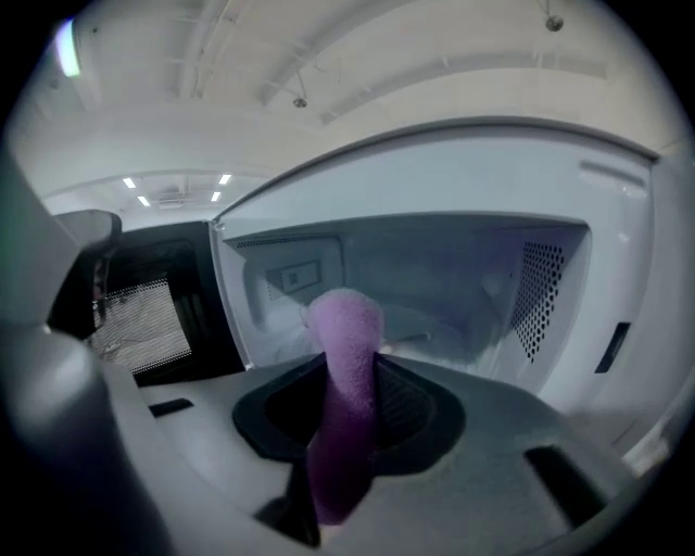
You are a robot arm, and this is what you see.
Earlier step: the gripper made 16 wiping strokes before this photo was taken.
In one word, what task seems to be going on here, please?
Cleaning
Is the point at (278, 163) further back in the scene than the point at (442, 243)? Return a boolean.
True
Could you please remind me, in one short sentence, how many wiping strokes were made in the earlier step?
The gripper made 16 wiping strokes in the earlier step.
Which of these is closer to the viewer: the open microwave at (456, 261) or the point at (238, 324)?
The point at (238, 324)
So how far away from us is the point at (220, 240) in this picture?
183 millimeters
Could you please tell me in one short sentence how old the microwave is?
I'm afraid the photo can't show how old the microwave is.
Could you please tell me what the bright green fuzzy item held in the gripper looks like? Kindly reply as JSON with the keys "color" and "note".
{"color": "purple", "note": "The fuzzy item in the gripper is purple, not bright green."}
